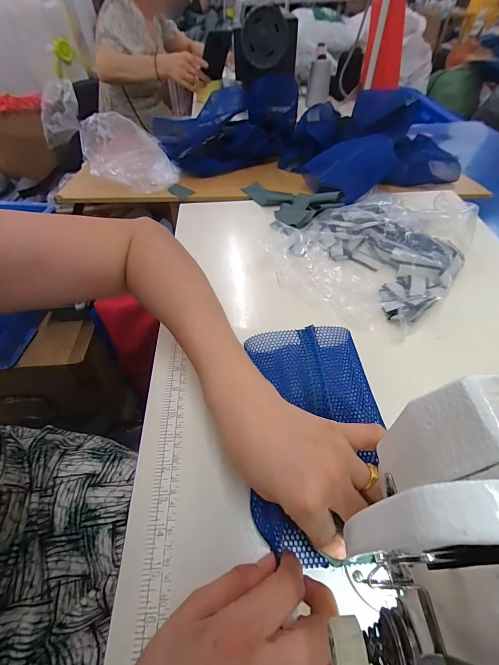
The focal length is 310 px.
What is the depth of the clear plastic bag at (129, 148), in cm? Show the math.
Edges: (79, 131), (180, 174)
Real size ≈ 21.6 cm
Size in pixels = √((180 − 79)² + (174 − 131)²) = 110 px
Depth = focal length × real size / size in pixels = 310 × 21.6 / 110 = 60.9 cm
